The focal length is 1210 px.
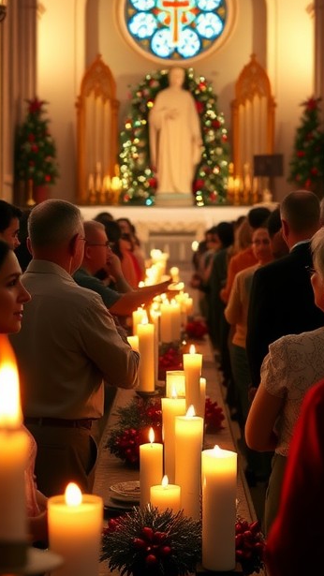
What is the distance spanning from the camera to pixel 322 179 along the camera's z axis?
18.1 m

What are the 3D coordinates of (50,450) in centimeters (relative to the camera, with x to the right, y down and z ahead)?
(-40, 58, 434)

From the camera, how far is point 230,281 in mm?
9437

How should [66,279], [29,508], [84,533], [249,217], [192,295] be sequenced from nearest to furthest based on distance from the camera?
[84,533] → [29,508] → [66,279] → [249,217] → [192,295]

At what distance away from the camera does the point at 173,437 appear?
3.43 meters

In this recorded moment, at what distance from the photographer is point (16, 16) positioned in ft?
59.7

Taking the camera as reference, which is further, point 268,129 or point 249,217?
point 268,129

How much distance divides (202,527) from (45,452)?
1640 millimetres

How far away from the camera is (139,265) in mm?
11868

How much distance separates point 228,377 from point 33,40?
32.8ft

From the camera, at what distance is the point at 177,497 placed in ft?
9.85

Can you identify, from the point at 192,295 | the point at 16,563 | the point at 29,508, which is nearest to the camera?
the point at 16,563

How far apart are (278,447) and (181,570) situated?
0.82 m

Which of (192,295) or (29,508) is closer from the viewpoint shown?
(29,508)

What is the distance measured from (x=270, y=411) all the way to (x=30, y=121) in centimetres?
1519

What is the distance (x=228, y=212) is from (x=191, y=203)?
1.29 m

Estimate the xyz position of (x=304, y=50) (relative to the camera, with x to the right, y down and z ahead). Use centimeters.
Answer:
(256, -426, 2164)

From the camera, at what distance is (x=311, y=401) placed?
6.26 feet

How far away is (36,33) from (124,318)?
11.4m

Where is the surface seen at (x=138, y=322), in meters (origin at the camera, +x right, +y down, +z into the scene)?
(-0.12, 0.17, 5.93)

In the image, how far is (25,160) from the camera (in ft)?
59.2

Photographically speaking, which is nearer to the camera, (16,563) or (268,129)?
(16,563)

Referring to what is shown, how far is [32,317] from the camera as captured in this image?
4282 mm
